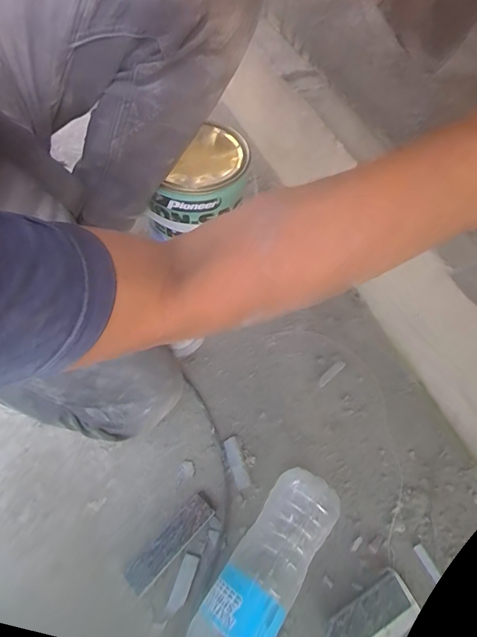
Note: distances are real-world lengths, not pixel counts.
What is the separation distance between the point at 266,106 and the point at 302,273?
0.747m

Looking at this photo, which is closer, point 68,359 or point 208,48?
point 68,359

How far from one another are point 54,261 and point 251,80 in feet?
2.878

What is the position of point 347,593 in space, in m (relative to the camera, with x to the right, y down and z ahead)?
(0.125, 0.315, 0.458)

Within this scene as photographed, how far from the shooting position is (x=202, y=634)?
39.1 centimetres

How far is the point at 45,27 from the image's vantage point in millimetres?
363

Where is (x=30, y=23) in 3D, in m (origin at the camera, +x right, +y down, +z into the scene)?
(-0.190, -0.270, 0.365)

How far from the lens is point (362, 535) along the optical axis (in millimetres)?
499

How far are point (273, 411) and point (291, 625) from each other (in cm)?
24.7

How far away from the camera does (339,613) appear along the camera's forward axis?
0.441 metres

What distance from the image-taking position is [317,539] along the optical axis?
43.3 centimetres

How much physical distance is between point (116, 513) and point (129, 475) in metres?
0.049

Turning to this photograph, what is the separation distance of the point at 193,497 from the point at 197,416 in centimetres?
10.4

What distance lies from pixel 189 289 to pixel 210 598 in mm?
353

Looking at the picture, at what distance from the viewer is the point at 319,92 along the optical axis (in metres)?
0.670

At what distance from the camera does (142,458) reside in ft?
1.730

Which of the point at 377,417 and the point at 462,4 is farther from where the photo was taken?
the point at 377,417

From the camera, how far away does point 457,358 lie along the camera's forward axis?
51.7 cm

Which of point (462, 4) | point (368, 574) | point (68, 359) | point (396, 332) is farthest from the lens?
point (396, 332)

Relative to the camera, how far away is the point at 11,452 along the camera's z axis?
52.9 centimetres

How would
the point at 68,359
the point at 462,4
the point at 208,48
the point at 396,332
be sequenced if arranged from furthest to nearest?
the point at 396,332, the point at 208,48, the point at 462,4, the point at 68,359

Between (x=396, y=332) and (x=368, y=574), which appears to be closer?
(x=368, y=574)

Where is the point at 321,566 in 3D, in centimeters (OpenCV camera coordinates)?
(9.9, 29.4, 47.4)
